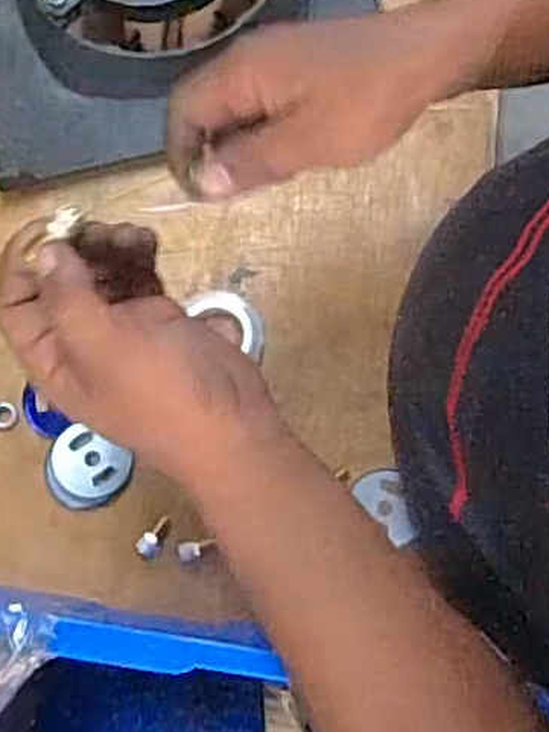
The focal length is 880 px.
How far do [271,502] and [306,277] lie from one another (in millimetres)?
278

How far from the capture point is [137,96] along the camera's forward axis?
0.621m

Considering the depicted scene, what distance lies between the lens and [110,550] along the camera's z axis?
59.3cm

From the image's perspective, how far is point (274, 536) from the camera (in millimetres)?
368

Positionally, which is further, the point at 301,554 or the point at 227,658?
the point at 227,658

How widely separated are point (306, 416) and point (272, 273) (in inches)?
4.08

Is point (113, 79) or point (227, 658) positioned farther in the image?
point (113, 79)

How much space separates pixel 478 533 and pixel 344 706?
0.088 m

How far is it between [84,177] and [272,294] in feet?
0.521

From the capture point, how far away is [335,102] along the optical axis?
35.6 cm

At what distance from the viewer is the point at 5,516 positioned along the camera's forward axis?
60.2 cm

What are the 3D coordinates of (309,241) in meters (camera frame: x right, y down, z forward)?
(0.025, -0.089, 0.619)

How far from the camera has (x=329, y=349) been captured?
611 millimetres

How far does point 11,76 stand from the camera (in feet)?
2.007

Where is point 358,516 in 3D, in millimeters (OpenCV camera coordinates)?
(37, 65, 383)

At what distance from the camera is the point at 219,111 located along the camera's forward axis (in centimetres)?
37.7

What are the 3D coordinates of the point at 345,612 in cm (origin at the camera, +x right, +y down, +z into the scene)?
(2.9, 9.9, 36.2)

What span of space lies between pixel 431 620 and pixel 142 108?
413 millimetres

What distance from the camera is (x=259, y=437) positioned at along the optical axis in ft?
1.209

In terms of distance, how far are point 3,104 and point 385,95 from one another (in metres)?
0.348

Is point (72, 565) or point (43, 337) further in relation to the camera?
point (72, 565)

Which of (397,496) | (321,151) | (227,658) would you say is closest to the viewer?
(321,151)

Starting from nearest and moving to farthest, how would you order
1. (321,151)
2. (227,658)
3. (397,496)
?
1. (321,151)
2. (227,658)
3. (397,496)
